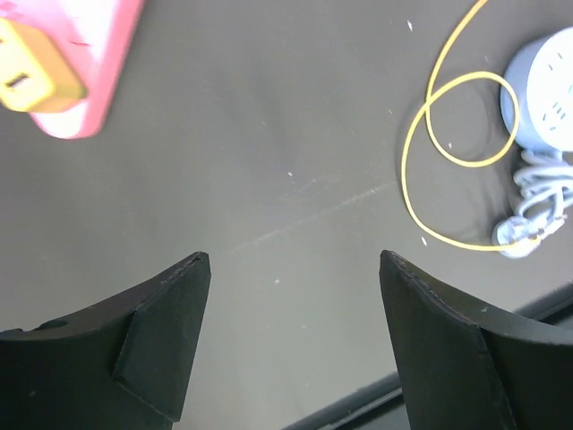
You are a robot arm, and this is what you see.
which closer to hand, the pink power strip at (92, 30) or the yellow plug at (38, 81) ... The yellow plug
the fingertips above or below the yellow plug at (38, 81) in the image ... Below
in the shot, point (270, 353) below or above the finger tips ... Below
